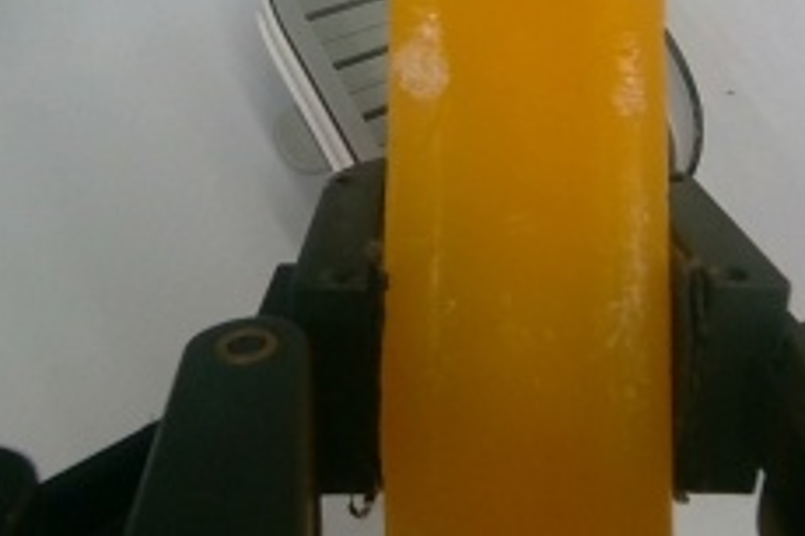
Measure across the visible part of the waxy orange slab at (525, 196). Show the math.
Actual span ≈ 3.1 cm
Edge pixels: (386, 196), (670, 196)
Span in the image = 670 - 386 = 284 px
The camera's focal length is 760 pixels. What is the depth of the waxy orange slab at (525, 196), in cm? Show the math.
Depth = focal length * actual span / span in the image = 760 * 3.1 / 284 = 8.3 cm
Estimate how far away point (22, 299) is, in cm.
22.4
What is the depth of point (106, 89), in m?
0.243
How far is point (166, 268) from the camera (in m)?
0.227
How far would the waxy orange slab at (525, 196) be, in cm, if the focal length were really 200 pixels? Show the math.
Depth = focal length * actual span / span in the image = 200 * 3.1 / 284 = 2.2 cm
